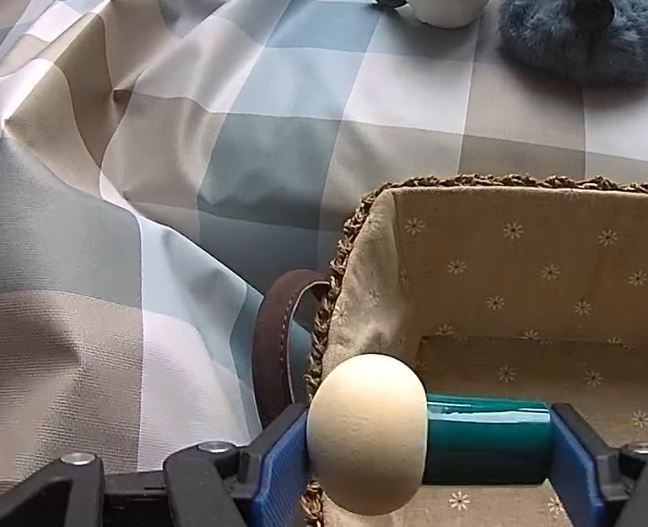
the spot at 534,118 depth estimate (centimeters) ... 31
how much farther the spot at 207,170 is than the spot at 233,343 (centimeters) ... 5
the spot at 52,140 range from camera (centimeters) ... 25
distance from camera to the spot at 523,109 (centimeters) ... 31
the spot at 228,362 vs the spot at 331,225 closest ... spot at 228,362
